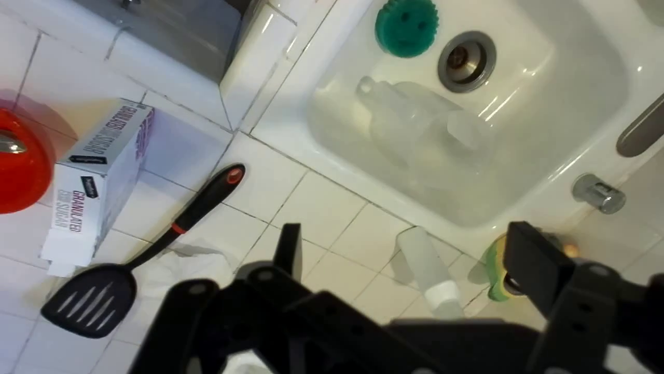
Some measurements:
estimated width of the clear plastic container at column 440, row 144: 12.9 centimeters
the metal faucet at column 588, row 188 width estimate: 4.4 centimeters
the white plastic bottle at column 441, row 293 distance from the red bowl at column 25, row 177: 56.0 centimeters
